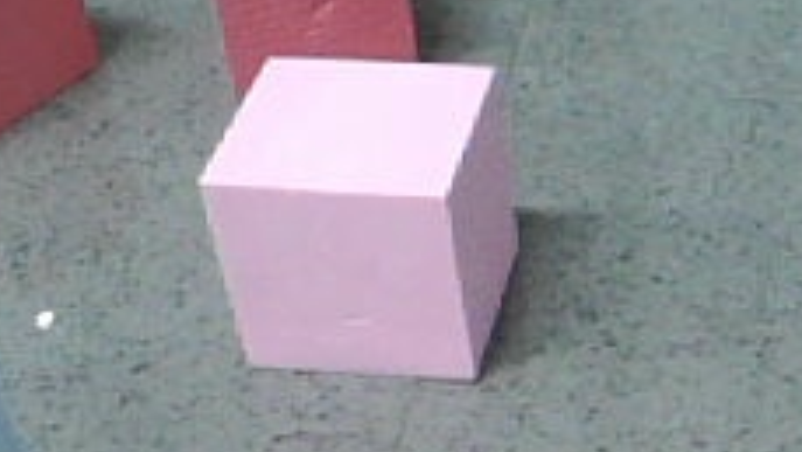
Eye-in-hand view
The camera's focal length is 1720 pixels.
### For a two-finger grasp, how wide is the pink cube near (358, 180)?
To fit around the pink cube near (358, 180), the fingers should spread 8.4 cm.

### please estimate depth for the pink cube near (358, 180)
In this image, the depth of the pink cube near (358, 180) is roughly 42.3 cm.

